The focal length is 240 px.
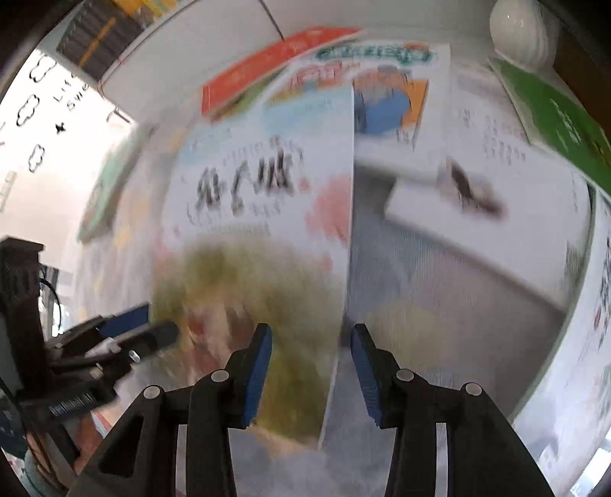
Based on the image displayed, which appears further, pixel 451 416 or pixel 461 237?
pixel 461 237

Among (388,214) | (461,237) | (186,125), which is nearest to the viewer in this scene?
(461,237)

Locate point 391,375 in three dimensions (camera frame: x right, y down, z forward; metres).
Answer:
(0.031, 0.040, 0.076)

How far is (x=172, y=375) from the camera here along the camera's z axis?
0.151m

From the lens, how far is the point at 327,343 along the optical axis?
0.395 feet

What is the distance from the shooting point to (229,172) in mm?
166

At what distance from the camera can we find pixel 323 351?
0.394 ft

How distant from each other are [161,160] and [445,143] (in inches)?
12.04

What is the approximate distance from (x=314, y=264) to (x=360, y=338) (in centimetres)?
4.8

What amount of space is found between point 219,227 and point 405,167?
0.422 feet

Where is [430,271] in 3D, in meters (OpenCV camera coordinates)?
(0.065, 0.002, 0.112)

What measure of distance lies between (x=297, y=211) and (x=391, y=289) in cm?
7.0

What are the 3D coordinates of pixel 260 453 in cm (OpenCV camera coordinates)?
(-3.0, 12.1, 11.5)

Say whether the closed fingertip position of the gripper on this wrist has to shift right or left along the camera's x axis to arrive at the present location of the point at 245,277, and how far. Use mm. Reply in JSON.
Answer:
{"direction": "left", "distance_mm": 39}

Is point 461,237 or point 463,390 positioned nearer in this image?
point 463,390

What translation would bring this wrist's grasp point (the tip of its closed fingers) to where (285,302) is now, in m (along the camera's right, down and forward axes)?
(-0.013, -0.016, 0.003)

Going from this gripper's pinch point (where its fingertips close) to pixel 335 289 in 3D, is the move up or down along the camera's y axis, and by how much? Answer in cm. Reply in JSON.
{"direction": "up", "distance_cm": 2.5}

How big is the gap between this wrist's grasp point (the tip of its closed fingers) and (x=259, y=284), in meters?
0.041

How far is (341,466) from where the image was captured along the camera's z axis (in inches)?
3.90

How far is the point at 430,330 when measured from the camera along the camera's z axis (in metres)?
0.106

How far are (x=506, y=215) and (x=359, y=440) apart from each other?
0.148 metres

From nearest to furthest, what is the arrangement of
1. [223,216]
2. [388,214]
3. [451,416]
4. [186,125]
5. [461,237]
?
1. [451,416]
2. [461,237]
3. [388,214]
4. [223,216]
5. [186,125]

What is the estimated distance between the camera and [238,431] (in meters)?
0.124

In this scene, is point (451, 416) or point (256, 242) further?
point (256, 242)

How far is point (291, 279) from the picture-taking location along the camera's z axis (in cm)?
13.3

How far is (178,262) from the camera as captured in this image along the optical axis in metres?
0.171

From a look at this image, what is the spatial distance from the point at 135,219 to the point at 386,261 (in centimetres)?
27.2
